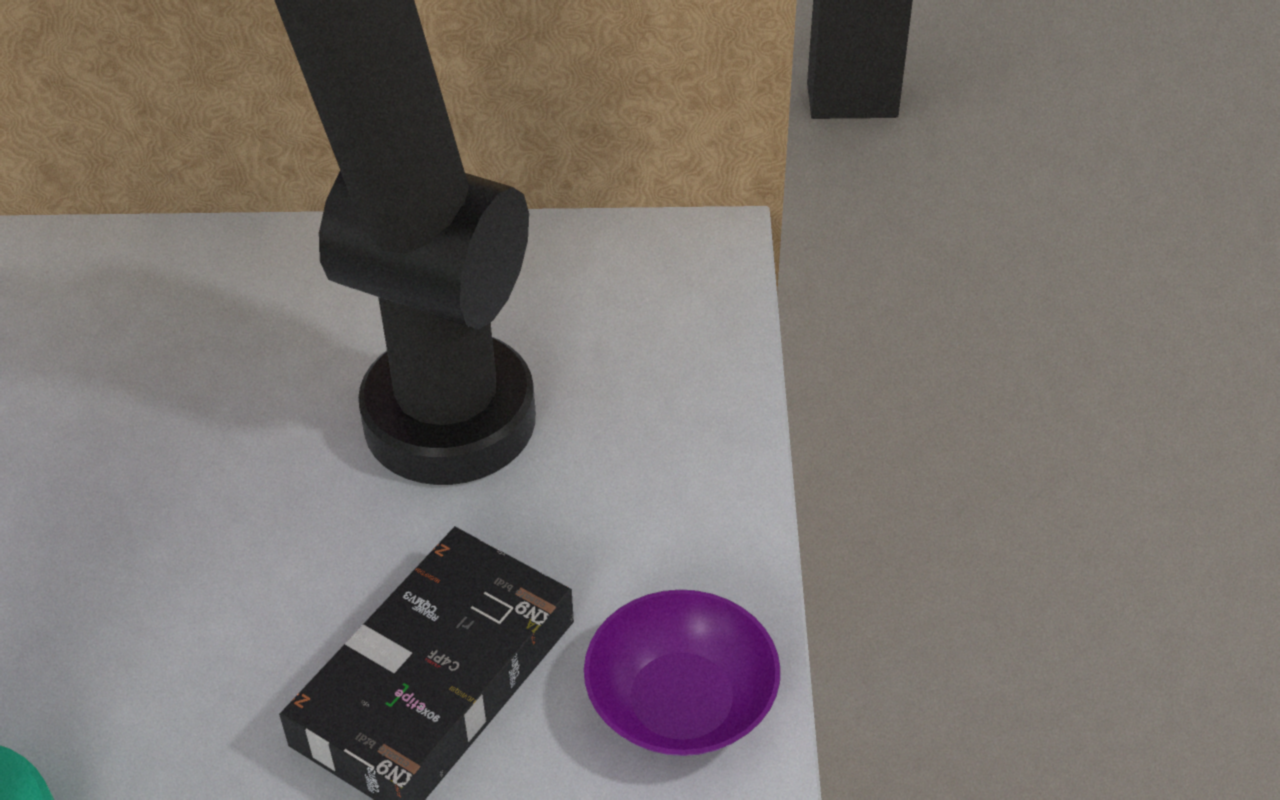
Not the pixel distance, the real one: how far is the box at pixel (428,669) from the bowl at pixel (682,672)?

The straight-line distance between the box at pixel (428,669) and the bowl at pixel (682,672) is 15 centimeters.

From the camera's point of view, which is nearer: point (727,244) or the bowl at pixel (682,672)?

Of point (727,244) and the bowl at pixel (682,672), nearest the camera position is the bowl at pixel (682,672).

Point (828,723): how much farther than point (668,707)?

The difference in camera distance, point (828,723) minus point (668,707), is 77 centimeters.

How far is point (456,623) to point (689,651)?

Measured point to point, point (456,623) and point (689,651) are 14 centimeters apart.

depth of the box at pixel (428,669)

From the viewpoint of this photo, the box at pixel (428,669) is 98 centimeters away.

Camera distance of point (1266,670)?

Point (1266,670) sits 180 centimeters from the camera.

